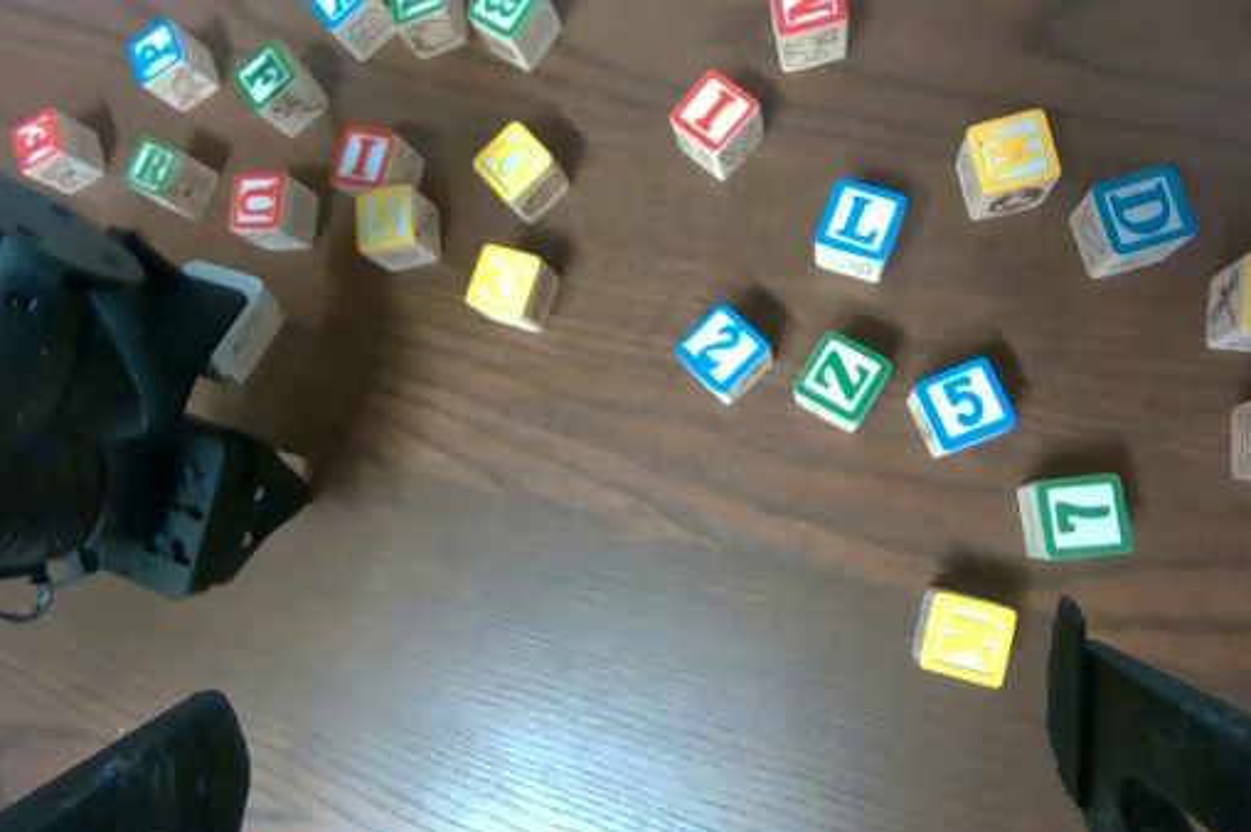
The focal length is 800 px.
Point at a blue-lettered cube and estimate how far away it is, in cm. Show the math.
Position in the image: (1134, 222)
Opposite edges: (1119, 180), (1147, 264)
Apparent size = sqrt((1147 - 1119)^2 + (264 - 180)^2) = 89 px
Real size: about 3.5 cm
Depth = focal length * real size / apparent size = 800 * 3.5 / 89 = 31.5 cm
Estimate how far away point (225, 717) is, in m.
0.094
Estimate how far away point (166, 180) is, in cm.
42.2
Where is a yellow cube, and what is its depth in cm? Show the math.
Position in the image: (964, 636)
Opposite edges: (954, 675), (973, 599)
Apparent size = sqrt((973 - 954)^2 + (675 - 599)^2) = 78 px
Real size: about 3.0 cm
Depth = focal length * real size / apparent size = 800 * 3.0 / 78 = 30.8 cm
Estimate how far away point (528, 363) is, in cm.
39.2
